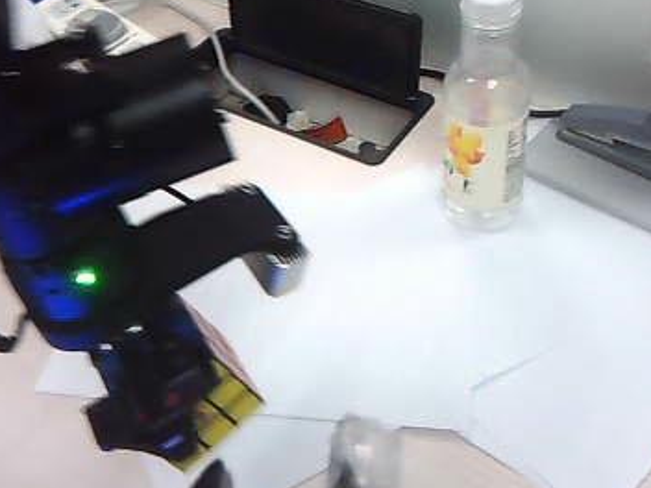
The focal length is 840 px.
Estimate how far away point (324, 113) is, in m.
0.819
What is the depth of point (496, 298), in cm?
63.8
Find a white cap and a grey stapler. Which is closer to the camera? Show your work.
White cap: at (491, 2), depth: about 57.1 cm
Grey stapler: at (640, 137), depth: about 71.3 cm
Depths: 57.1 < 71.3
Answer: white cap
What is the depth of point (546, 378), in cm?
58.5
